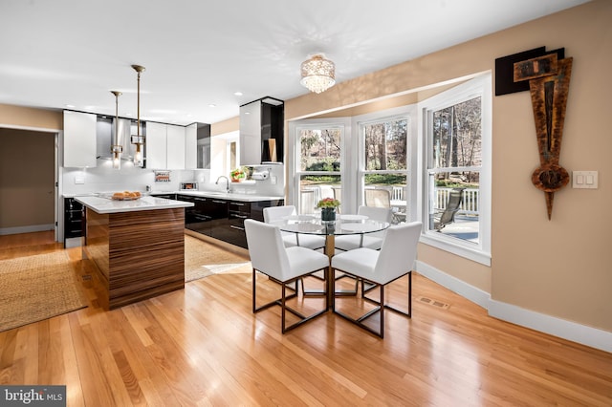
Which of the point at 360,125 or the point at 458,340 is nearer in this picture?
the point at 458,340

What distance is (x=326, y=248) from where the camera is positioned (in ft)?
8.91

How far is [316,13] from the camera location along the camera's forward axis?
82.3 inches

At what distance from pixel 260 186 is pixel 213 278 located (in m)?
2.08

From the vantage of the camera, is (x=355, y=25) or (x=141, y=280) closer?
(x=355, y=25)

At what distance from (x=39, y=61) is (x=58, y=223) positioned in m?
3.27

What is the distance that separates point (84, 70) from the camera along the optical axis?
3.17 m

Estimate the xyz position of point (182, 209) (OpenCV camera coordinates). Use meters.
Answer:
(-1.36, 0.07, 3.08)

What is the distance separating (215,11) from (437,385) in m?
2.89

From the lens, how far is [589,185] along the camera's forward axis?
6.50 feet

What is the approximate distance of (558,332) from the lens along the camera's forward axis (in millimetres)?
2115

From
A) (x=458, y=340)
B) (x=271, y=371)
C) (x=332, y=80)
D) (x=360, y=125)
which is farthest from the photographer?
(x=360, y=125)

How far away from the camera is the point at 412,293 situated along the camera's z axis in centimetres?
291

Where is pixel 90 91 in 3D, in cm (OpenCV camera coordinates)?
(-300, -156, 391)

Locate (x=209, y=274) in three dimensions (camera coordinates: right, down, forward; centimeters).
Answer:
(-121, 89, 353)

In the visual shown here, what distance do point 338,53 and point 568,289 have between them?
8.92 feet

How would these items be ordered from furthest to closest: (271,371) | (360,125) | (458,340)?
(360,125), (458,340), (271,371)

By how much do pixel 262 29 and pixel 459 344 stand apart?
2.86m

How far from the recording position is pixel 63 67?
3.10m

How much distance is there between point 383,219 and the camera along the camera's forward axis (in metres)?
3.24

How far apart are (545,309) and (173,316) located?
9.95 feet

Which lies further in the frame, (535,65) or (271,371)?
(535,65)

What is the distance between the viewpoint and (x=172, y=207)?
297 cm
